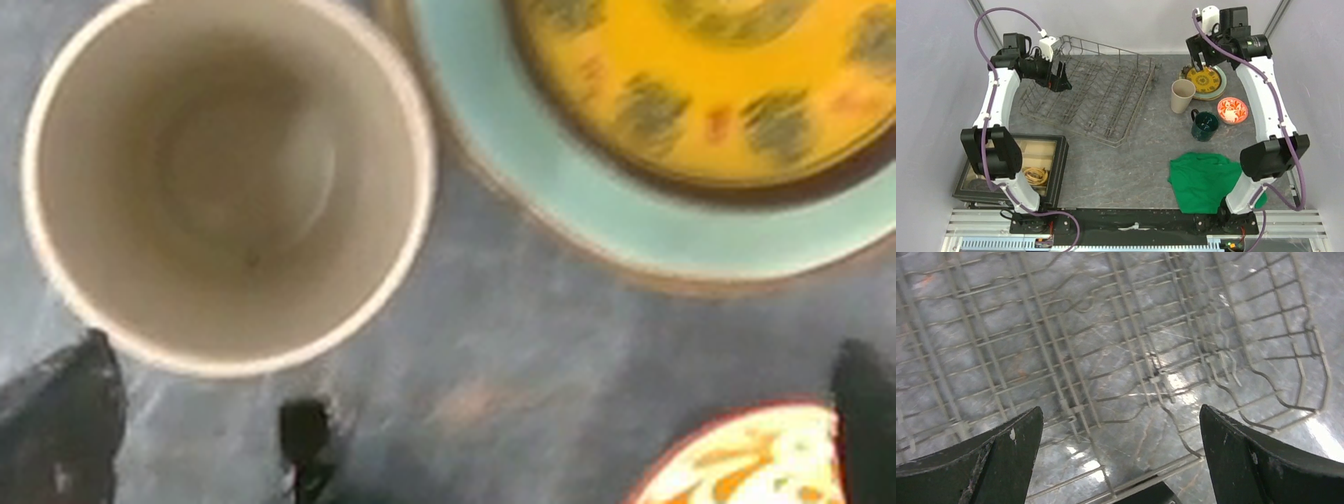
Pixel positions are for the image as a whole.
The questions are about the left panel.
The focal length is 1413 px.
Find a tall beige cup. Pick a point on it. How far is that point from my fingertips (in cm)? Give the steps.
Where the fingertips would meet: at (474, 377), depth ~ 14.9 cm
Tall beige cup: at (227, 167), depth ~ 42.9 cm
Forward = object depth - fingertip depth = 42.9 - 14.9 = 28.0 cm
Right of the fingertips ~ -7.9 cm
Down from the fingertips ~ -2.4 cm
Straight-line distance = sqrt(forward**2 + right**2 + down**2) = sqrt(28.0**2 + (-7.9)**2 + (-2.4)**2) = 29.2 cm
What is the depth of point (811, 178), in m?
0.424
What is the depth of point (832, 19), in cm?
43.4
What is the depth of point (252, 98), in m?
0.429
